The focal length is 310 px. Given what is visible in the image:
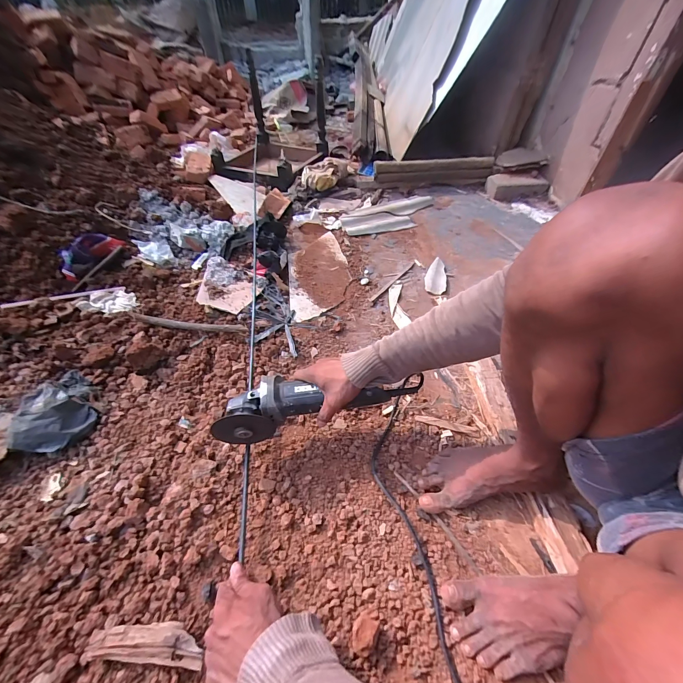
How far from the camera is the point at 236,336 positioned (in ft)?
2.42

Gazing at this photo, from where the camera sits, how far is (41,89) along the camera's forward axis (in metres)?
1.28

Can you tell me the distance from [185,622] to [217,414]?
0.30 metres

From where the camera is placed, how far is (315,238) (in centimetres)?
106.3

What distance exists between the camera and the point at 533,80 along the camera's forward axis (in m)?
1.07

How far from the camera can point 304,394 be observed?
0.51 metres

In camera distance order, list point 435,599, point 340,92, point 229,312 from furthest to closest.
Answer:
point 340,92 → point 229,312 → point 435,599

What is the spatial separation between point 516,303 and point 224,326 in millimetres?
646

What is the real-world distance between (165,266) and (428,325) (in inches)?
31.49

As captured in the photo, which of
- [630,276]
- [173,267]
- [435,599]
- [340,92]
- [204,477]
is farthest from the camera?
[340,92]

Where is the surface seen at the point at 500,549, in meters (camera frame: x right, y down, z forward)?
(0.246, 0.321, 0.485)

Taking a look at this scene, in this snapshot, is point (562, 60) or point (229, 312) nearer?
point (229, 312)

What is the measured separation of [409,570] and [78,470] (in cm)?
57.0

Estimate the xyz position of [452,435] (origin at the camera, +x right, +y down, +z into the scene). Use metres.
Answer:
(0.212, 0.181, 0.602)

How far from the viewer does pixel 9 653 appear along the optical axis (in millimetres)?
381

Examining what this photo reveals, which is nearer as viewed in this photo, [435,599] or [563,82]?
[435,599]

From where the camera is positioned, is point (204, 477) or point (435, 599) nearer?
point (435, 599)

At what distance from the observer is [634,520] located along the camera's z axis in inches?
10.37

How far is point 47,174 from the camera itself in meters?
0.89

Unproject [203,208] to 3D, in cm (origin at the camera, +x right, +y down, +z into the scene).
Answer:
(-47.3, -45.6, 107.7)

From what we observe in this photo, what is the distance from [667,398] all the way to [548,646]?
37.0cm

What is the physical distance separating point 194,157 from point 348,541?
1458mm

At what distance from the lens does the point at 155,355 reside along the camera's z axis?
2.236ft
